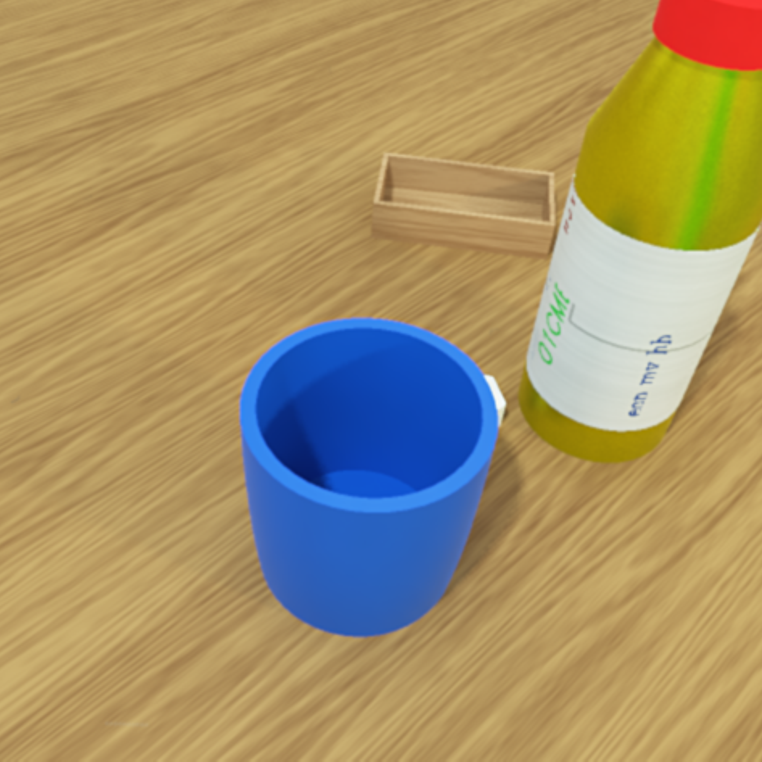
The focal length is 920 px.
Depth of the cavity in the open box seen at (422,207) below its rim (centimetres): 1.4 centimetres
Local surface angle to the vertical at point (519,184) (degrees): 0°
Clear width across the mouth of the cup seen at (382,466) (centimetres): 5.1 centimetres
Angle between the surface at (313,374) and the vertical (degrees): 1°
